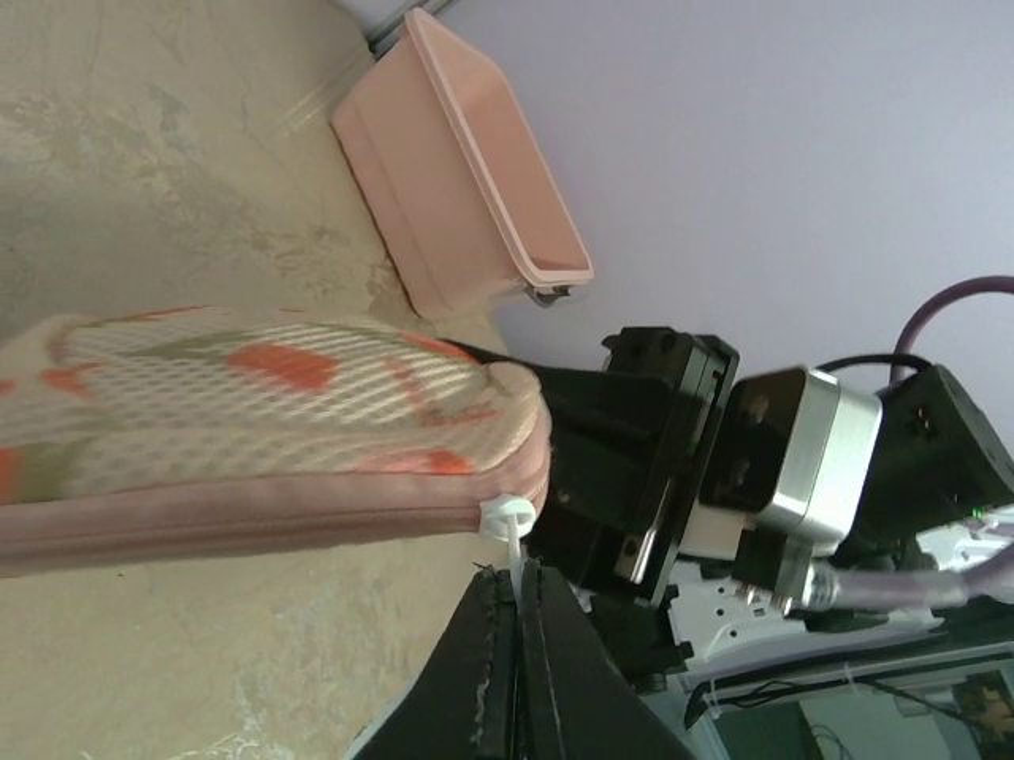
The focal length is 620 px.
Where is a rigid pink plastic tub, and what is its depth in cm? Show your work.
Position in the image: (452, 174)
Edges: (395, 46), (506, 295)
Span in pixels = √((506 - 395)² + (295 - 46)²) = 273 px
Actual span ≈ 25.8 cm
Depth = focal length · actual span / span in pixels = 620 · 25.8 / 273 = 58.6 cm
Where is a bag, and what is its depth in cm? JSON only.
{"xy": [181, 431], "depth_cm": 11.2}
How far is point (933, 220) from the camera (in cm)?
65.9
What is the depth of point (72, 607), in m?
0.29
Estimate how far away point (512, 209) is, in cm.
76.0
